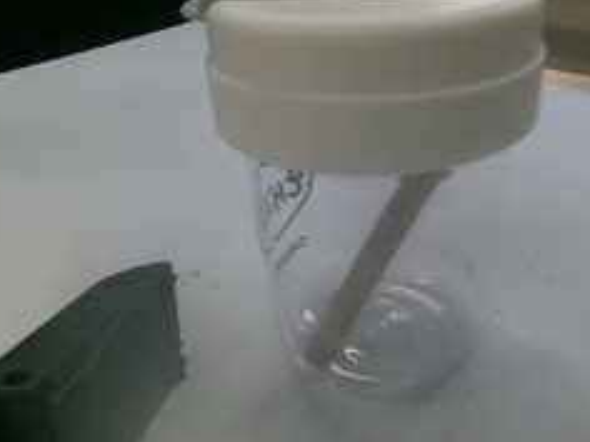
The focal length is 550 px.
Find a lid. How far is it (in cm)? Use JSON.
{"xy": [376, 68], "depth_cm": 9.9}
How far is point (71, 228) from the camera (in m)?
0.258
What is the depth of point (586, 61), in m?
1.398
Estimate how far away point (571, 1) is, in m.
1.343
